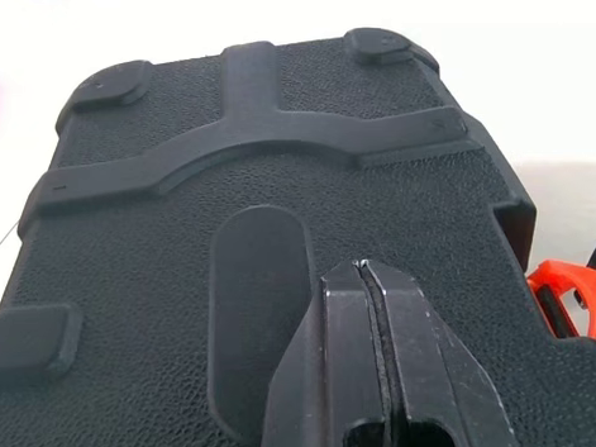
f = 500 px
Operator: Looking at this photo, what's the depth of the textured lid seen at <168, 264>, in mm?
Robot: Approx. 123mm
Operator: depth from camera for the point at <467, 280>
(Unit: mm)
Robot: Approx. 107mm
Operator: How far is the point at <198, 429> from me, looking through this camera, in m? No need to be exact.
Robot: Approx. 0.09m
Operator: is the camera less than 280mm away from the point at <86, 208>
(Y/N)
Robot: Y
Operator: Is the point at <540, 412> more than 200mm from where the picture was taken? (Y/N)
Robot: N
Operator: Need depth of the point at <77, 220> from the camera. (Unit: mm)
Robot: Approx. 139mm
